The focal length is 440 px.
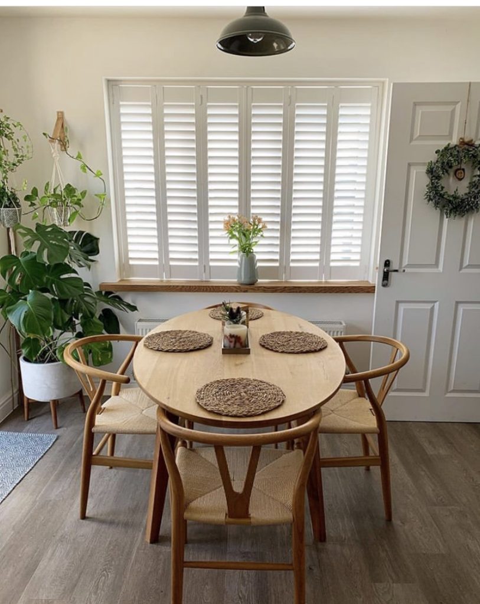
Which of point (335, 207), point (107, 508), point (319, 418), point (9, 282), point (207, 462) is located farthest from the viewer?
point (335, 207)

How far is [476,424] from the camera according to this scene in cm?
288

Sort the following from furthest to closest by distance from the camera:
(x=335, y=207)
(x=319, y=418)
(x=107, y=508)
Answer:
(x=335, y=207) → (x=107, y=508) → (x=319, y=418)

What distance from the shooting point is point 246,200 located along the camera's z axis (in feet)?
9.95

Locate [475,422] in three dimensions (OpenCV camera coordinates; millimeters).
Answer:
(1558, 798, 2900)

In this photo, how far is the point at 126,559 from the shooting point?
1784mm

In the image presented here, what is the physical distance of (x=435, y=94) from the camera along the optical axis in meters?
2.49

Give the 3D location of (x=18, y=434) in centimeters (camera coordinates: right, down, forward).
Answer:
(-136, 81, 269)

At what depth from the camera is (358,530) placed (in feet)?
6.41

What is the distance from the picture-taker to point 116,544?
186 cm

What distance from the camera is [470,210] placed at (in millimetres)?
2588

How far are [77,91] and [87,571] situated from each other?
2690mm

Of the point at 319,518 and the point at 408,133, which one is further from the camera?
the point at 408,133

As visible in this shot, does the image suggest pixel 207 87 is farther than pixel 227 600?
Yes

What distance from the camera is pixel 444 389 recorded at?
9.41 ft

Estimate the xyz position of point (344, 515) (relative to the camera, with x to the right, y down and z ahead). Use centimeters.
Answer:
(49, 100, 204)

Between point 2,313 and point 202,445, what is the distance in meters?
1.39

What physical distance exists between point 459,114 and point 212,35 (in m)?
1.56

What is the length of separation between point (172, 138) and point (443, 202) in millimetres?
1760

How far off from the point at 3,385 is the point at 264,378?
2106 millimetres

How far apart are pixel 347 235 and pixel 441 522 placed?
184 centimetres

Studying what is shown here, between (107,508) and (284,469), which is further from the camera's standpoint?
(107,508)

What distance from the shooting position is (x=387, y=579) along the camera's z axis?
67.0 inches
